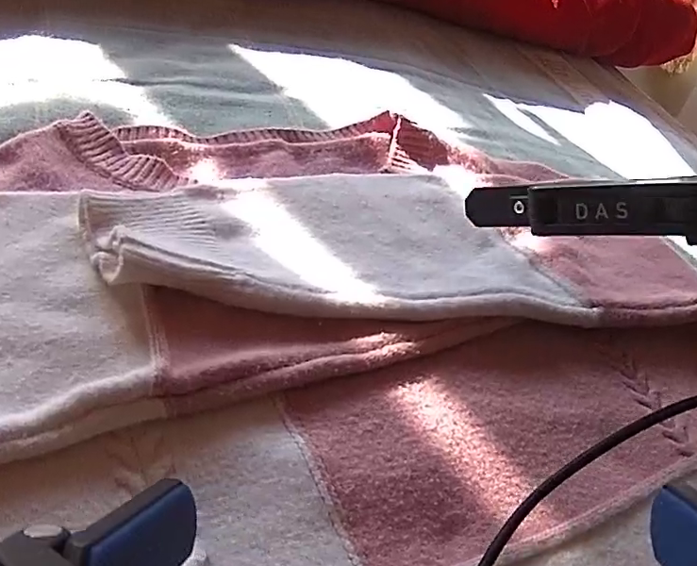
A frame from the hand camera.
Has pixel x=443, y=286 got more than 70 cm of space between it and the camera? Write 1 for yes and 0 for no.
0

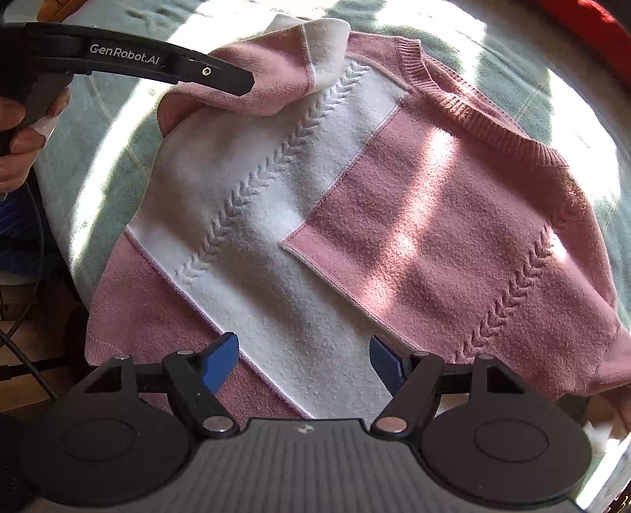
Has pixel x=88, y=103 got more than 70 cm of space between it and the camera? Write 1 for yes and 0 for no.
0

